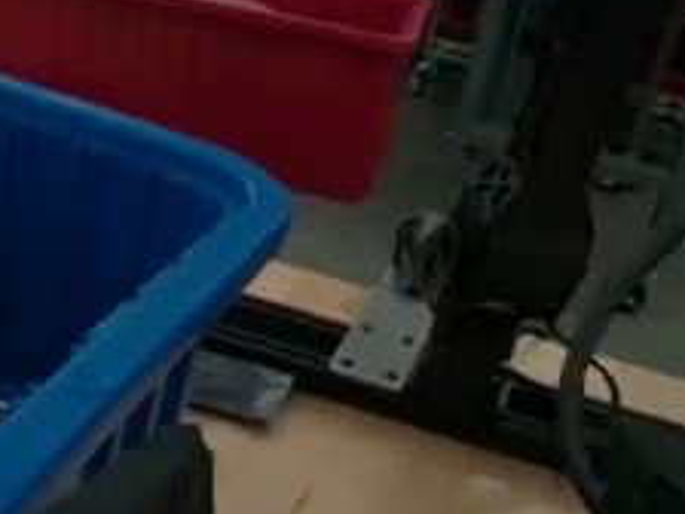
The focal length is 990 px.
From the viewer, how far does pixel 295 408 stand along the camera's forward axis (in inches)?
24.74

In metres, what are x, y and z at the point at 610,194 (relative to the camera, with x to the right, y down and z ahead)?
(0.965, -0.223, 3.621)

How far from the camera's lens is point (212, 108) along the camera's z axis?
118.6 cm

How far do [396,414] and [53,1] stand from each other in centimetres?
74.3

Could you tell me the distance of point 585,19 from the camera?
0.507m

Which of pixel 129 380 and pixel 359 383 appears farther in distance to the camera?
pixel 359 383

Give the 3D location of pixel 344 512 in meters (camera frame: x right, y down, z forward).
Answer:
(0.000, 0.142, 0.543)

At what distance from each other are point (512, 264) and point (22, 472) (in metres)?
0.399

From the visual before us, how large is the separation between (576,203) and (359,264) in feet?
6.563

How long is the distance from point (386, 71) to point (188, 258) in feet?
2.826

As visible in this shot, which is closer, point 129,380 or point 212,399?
point 129,380

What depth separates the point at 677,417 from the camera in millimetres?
704

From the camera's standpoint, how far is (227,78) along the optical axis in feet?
3.827

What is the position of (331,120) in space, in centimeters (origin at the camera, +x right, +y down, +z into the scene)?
(-1.4, -16.0, 118.3)

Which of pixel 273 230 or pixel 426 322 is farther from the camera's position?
pixel 426 322

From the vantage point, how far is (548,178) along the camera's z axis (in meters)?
0.551

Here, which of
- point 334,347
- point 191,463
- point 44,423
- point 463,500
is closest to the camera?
point 191,463

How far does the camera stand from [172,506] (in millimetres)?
86

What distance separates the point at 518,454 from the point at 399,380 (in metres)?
0.089

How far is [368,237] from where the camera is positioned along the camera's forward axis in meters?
2.740

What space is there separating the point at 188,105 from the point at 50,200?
2.596ft

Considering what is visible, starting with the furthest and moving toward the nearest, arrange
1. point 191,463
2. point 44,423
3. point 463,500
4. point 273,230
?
1. point 463,500
2. point 273,230
3. point 44,423
4. point 191,463

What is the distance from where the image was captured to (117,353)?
0.265 meters
